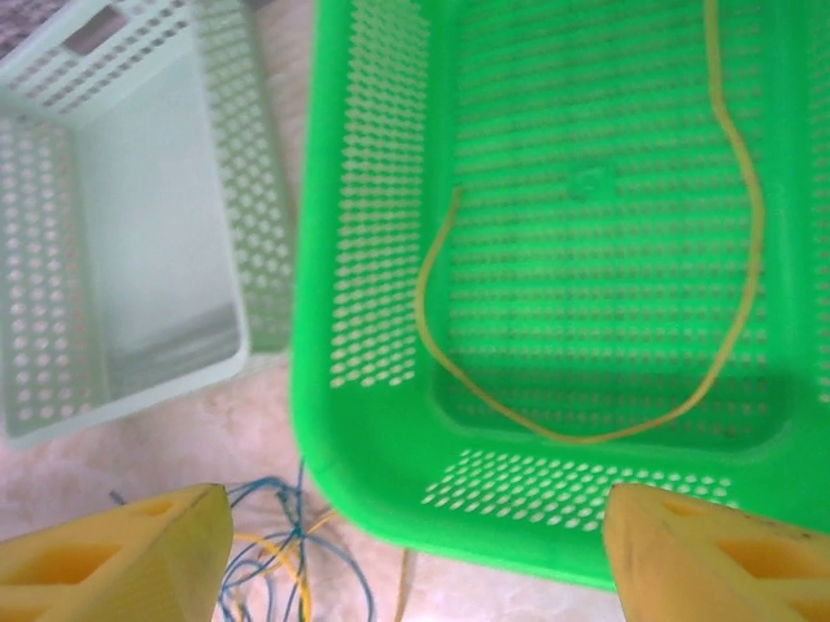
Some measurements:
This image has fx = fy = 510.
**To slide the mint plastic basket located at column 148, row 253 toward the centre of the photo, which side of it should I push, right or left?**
left

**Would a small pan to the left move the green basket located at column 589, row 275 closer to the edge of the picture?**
yes

